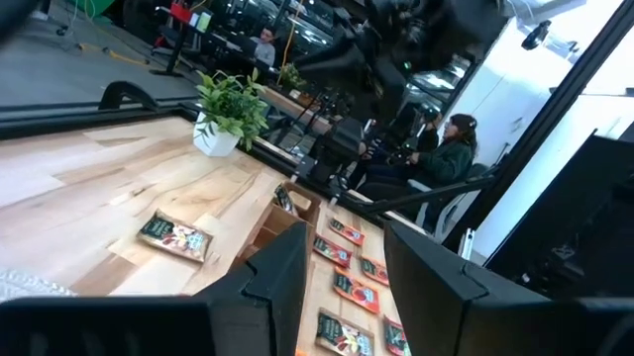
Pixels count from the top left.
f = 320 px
(1) Which of these two is further from the camera: pixel (x=615, y=29), pixel (x=472, y=79)?
Solution: Pixel (x=472, y=79).
(2) Quick check: how far is pixel (x=89, y=67) from pixel (x=615, y=29) in m?
Solution: Approximately 4.000 m.
(3) Could you estimate how far pixel (x=302, y=184) is from the camera in m?
Solution: Approximately 0.761 m.
(4) How far back from the lens is pixel (x=27, y=237) in m?
Solution: Approximately 0.275 m.
(5) Who's closer to the camera, pixel (x=89, y=67) or pixel (x=339, y=340)?
Solution: Pixel (x=339, y=340).
(6) Depth reading at pixel (x=70, y=126) in m?
Solution: Approximately 0.455 m.
